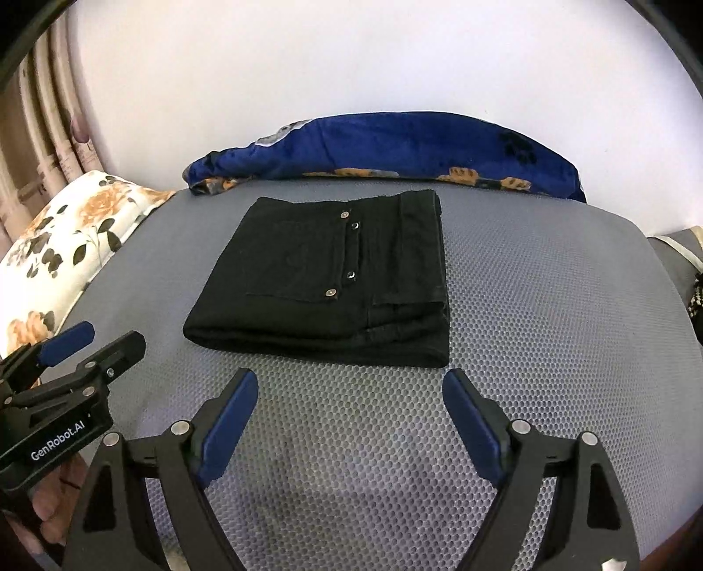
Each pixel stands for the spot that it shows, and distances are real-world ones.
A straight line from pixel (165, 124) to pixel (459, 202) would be 0.750 m long.
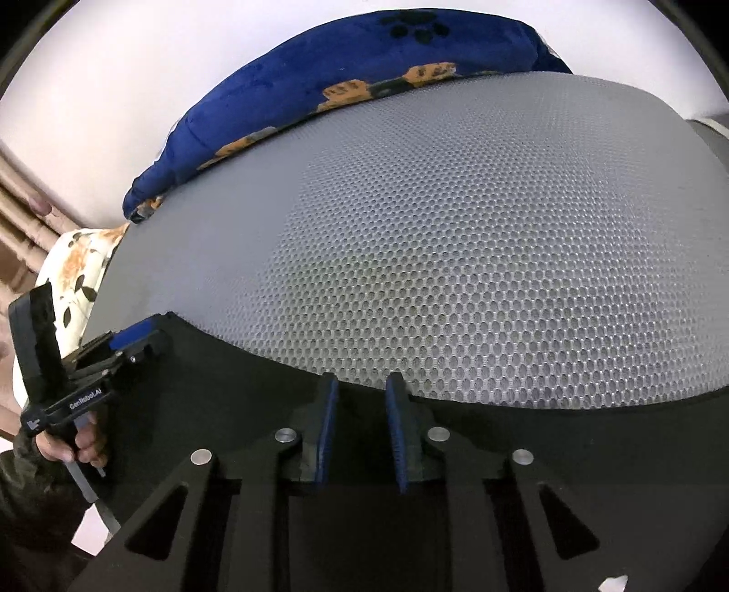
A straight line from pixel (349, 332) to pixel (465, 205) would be 0.101 m long.
